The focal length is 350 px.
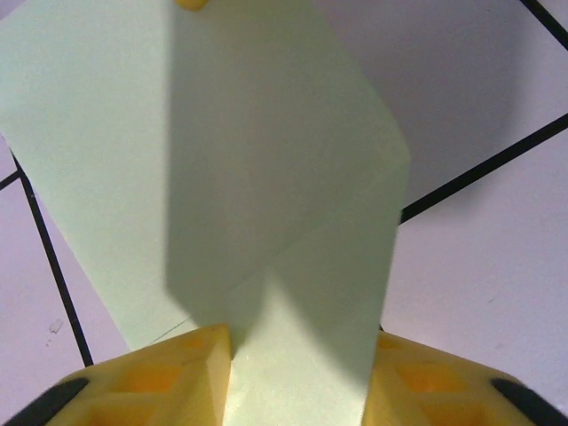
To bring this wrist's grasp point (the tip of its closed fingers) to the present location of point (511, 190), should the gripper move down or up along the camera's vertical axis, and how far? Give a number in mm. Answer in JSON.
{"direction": "up", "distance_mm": 42}

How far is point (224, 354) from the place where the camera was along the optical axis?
0.285ft

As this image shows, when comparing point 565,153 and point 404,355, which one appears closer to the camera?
point 404,355

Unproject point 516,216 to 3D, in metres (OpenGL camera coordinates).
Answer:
(0.072, 0.000, -0.107)

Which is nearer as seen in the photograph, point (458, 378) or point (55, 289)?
point (458, 378)

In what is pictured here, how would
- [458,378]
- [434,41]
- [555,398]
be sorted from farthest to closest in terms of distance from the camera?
[434,41] > [555,398] > [458,378]

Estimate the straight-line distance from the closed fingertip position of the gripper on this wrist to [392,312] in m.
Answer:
0.04

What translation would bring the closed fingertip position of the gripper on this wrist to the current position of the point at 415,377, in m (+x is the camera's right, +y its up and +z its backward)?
(0.026, 0.000, 0.021)

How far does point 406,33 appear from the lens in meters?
0.12

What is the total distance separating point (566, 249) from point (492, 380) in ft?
0.21

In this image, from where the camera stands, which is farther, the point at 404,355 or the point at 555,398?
the point at 555,398

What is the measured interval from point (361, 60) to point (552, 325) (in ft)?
0.34

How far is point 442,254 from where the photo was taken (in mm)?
110

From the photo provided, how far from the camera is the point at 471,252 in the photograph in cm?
10.8

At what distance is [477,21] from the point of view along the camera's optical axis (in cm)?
12.0

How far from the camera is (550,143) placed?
0.355 ft

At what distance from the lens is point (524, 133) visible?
0.11 m

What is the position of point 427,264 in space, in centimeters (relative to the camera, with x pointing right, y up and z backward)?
(4.6, -1.5, -11.1)

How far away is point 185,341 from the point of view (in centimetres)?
8.0

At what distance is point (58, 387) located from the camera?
0.06 metres

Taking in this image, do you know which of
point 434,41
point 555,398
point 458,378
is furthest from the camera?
point 434,41

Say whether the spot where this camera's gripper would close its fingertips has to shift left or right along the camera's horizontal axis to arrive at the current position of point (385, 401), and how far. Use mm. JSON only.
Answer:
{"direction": "right", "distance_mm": 17}

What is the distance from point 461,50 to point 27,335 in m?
0.20

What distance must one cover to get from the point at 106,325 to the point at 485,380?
4.94 inches

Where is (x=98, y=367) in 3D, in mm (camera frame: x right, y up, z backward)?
(-36, -30, -69)

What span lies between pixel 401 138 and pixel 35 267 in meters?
0.15
